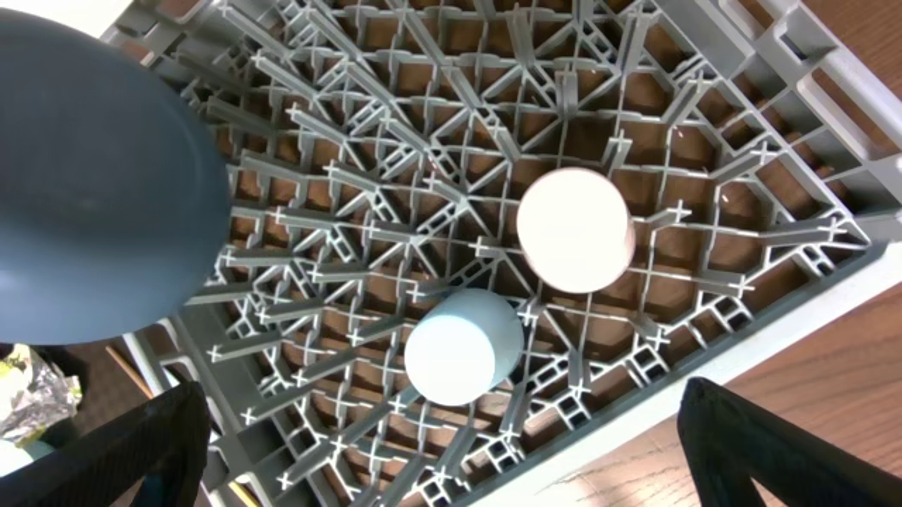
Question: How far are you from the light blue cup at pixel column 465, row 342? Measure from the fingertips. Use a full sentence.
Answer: Right now, the light blue cup at pixel column 465, row 342 is 18.1 centimeters from the gripper tips.

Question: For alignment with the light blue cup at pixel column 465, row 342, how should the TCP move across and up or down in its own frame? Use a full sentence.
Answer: The alignment correction needed for the light blue cup at pixel column 465, row 342 in the tool frame is 1.0 centimeters right and 9.3 centimeters down.

